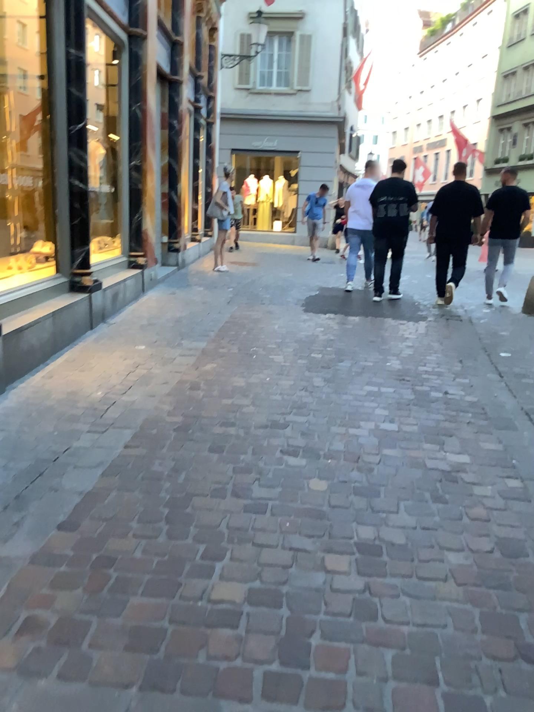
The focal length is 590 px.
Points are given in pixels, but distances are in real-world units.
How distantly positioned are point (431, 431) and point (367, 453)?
534 millimetres

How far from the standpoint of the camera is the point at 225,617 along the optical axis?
177 cm

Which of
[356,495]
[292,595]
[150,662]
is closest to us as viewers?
[150,662]

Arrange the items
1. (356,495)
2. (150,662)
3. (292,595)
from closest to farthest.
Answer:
(150,662)
(292,595)
(356,495)

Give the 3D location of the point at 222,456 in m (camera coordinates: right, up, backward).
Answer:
(-0.21, -0.53, -2.92)

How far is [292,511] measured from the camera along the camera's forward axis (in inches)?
94.6

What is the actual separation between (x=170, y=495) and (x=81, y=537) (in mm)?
434

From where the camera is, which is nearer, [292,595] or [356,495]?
[292,595]

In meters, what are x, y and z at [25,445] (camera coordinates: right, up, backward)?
(-1.22, -0.49, -2.99)

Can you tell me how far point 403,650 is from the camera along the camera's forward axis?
5.49 ft

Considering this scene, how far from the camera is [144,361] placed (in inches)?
179

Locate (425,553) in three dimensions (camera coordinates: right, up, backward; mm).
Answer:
(580, -746, -2150)

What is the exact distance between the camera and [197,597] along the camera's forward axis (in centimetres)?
186

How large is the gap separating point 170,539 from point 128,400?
162 centimetres

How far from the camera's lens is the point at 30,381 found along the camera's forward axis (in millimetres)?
3936

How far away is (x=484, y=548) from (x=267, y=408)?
1.64 m

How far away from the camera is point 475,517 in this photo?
2430 mm

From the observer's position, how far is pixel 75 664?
1.60m

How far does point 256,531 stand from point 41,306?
3.17 m

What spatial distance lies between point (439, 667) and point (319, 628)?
0.35 meters

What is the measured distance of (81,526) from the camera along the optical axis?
2.28 meters
